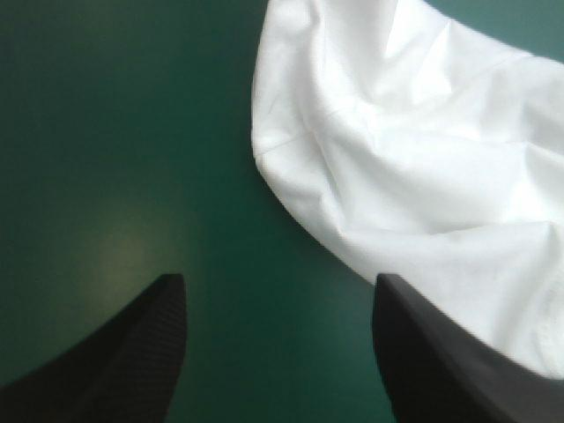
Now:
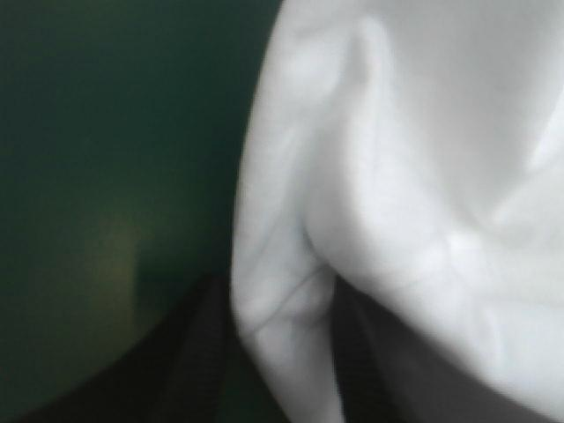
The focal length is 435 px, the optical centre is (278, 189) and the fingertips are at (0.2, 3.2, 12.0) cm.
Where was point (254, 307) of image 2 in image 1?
[263, 141]
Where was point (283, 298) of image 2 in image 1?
[281, 142]
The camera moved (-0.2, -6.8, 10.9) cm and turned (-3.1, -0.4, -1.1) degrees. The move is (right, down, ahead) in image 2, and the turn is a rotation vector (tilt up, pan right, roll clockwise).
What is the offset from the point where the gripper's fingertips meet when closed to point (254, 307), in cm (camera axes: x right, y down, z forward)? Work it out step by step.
Match in image 1: (263, 141)
Lens distortion: small
Without the rotation = (263, 141) rotated by (3.1, 0.4, 1.1) degrees = (267, 117)
Parallax in y = 117 - 307 = -190 px
Pixels from centre = 117 - 189 = -72 px
Depth = (focal length * move down - pixels from centre * move ahead) / parallax = (435 * (-6.8) - (-72) * 10.9) / (-190) = (-2958 - (-784.8)) / (-190) = -2173.2 / (-190) = 11.4 cm
Right of the camera = (x - centre x) * depth / focal length = (254 - 278) * 11.4 / 435 = -0.6 cm
Down from the camera = (y - centre y) * depth / focal length = (307 - 189) * 11.4 / 435 = 3.1 cm
From the fingertips = (right, down, depth) - fingertips = (-0.6, 3.1, 11.4) - (0.2, 3.2, 12.0) = (-0.8, -0.1, -0.6) cm
Between the fingers? yes
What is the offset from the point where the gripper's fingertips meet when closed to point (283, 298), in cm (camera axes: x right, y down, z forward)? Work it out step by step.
Match in image 1: (281, 142)
Lens distortion: small
Without the rotation = (281, 142) rotated by (3.1, 0.4, 1.1) degrees = (285, 118)
Parallax in y = 118 - 298 = -180 px
Pixels from centre = 118 - 189 = -71 px
Depth = (focal length * move down - pixels from centre * move ahead) / parallax = (435 * (-6.8) - (-71) * 10.9) / (-180) = (-2958 - (-773.9)) / (-180) = -2184.1 / (-180) = 12.1 cm
Right of the camera = (x - centre x) * depth / focal length = (283 - 278) * 12.1 / 435 = 0.1 cm
Down from the camera = (y - centre y) * depth / focal length = (298 - 189) * 12.1 / 435 = 3.0 cm
From the fingertips = (right, down, depth) - fingertips = (0.1, 3.0, 12.1) - (0.2, 3.2, 12.0) = (-0.1, -0.2, 0.1) cm
Between the fingers? yes
